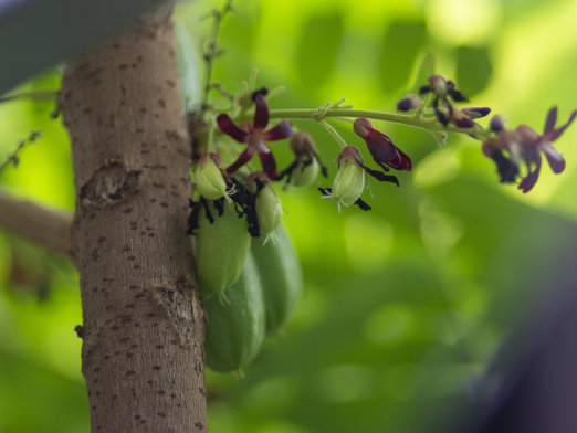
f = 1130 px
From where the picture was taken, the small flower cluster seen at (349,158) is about 12.4 inches away.
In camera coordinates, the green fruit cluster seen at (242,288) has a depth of 14.1 inches.
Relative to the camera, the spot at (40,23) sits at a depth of 8.2 inches.
